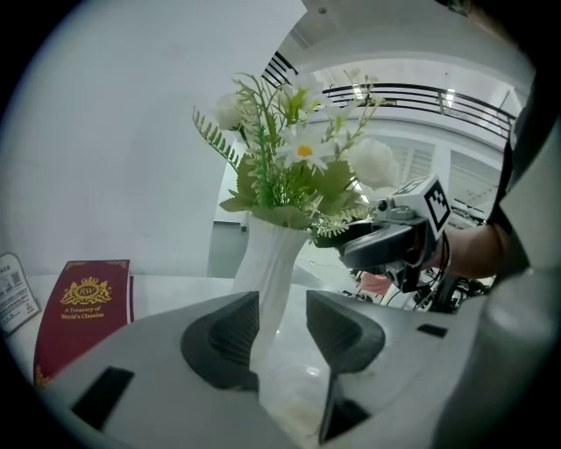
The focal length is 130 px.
**Depth to the white ribbed vase seen at column 273, row 273, please.**
133 millimeters

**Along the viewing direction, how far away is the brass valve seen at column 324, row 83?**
not visible

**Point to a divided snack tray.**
not in view

